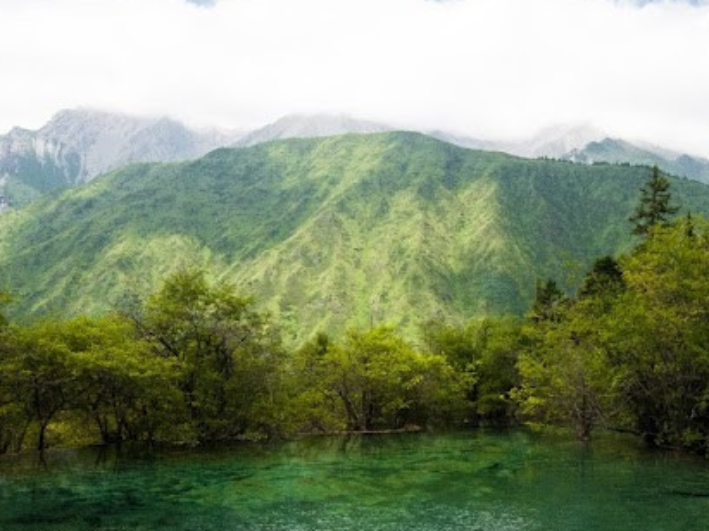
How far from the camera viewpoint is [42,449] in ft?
196

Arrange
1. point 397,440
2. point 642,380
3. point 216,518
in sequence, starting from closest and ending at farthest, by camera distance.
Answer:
1. point 216,518
2. point 642,380
3. point 397,440

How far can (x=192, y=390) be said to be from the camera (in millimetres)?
62899

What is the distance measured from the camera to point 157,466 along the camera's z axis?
48481 millimetres

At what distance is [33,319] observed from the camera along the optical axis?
221 feet

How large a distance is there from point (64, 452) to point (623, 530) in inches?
1828

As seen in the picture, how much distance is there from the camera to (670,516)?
26.3 metres

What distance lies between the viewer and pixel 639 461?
42.2 m

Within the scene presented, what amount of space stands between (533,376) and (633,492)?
84.4 feet

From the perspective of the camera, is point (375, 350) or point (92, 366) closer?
point (92, 366)

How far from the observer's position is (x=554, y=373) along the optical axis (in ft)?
185

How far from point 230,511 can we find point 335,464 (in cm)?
1671

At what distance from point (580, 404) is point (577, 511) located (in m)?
28.8

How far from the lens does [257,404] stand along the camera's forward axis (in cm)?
6466

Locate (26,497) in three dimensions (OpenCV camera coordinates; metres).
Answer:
(-14.87, 10.86, 36.71)

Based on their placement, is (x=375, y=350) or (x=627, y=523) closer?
(x=627, y=523)

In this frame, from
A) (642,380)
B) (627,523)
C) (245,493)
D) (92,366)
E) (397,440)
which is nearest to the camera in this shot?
(627,523)

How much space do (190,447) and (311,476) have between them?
22496mm

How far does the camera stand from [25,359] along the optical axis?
178 feet

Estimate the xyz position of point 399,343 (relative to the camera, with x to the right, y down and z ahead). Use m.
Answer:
(4.86, 8.13, 76.07)

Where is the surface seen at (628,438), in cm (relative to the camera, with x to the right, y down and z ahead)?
(2188, 1385, 5654)

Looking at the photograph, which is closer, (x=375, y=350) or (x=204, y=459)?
(x=204, y=459)

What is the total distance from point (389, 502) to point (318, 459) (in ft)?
62.4
